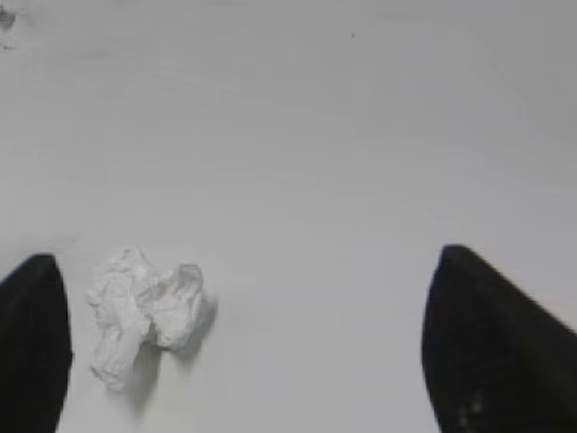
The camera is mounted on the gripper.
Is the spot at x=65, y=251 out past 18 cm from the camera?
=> yes
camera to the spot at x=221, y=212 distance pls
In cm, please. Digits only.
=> 39.0
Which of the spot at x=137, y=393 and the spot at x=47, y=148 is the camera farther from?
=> spot at x=47, y=148
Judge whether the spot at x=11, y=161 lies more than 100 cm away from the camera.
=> no
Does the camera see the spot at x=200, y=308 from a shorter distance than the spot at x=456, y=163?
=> yes
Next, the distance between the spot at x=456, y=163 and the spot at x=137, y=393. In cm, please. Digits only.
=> 20.9
